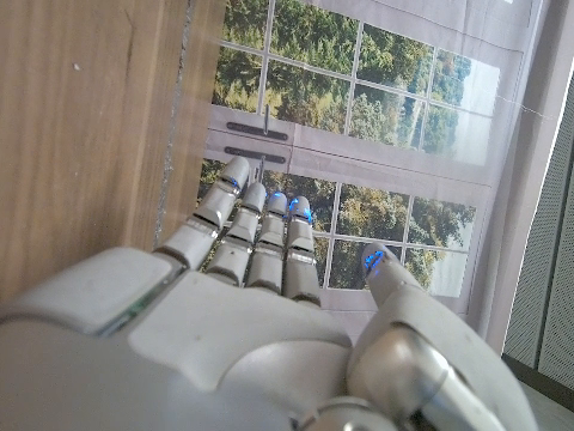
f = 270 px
depth of the surface at (x=269, y=19)
Give it in m. 0.562
The surface at (x=98, y=223) is how far from the camera? Give it in m. 0.166
Find the depth of the surface at (x=56, y=121). Give it in m. 0.118
Which is closest to the camera between the surface at (x=87, y=101) and the surface at (x=470, y=120)? surface at (x=87, y=101)
which one closer to camera, the surface at (x=397, y=165) or the surface at (x=563, y=273)? surface at (x=397, y=165)
how far the surface at (x=98, y=223) from the surface at (x=87, y=101)
Give it in m. 0.064
